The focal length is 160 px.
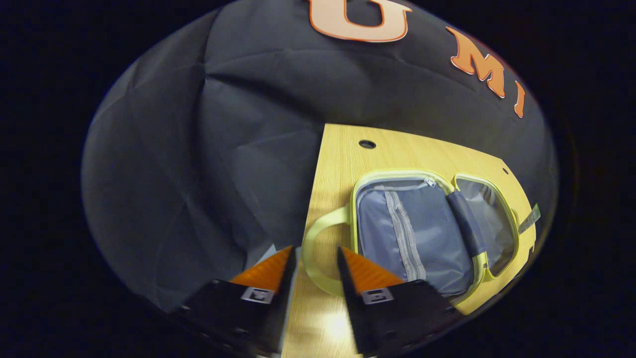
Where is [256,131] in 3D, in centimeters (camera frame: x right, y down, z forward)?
(-20.4, -19.3, 48.2)

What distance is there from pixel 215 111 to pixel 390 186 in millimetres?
545

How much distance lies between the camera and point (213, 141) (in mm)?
431

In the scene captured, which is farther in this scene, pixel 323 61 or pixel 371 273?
pixel 323 61

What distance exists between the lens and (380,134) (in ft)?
1.687

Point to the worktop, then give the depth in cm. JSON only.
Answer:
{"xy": [342, 159], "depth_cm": 41.2}

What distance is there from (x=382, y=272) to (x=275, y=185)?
1.890 ft

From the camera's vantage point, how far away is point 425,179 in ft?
0.957

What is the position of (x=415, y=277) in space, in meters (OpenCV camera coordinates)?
(0.139, 0.153, 0.155)

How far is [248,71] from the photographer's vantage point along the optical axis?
0.349m

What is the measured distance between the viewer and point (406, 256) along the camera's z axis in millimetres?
188

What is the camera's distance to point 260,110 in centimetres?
44.6

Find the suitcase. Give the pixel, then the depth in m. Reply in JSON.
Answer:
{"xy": [412, 234], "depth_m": 0.214}

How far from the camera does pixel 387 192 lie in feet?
0.908

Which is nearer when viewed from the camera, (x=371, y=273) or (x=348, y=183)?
(x=371, y=273)

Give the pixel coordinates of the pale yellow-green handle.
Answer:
[308, 249]

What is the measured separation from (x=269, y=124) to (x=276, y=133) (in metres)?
0.043

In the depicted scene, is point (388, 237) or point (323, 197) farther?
point (323, 197)

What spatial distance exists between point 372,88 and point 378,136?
19.0 centimetres

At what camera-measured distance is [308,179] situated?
25.67 inches
